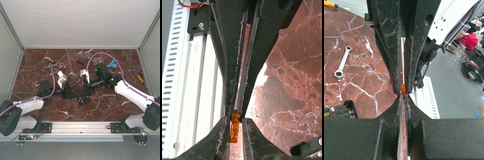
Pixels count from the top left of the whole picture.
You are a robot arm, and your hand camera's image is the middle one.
The estimated depth of the surface at (x=309, y=115) from the camera is 32.3 cm.
The distance from the camera to the surface at (x=288, y=77) is 35.2 cm.
Measured from the camera, the surface at (x=318, y=57) is 34.5 cm away.
The scene depth at the surface at (x=284, y=80) is 35.3 cm.
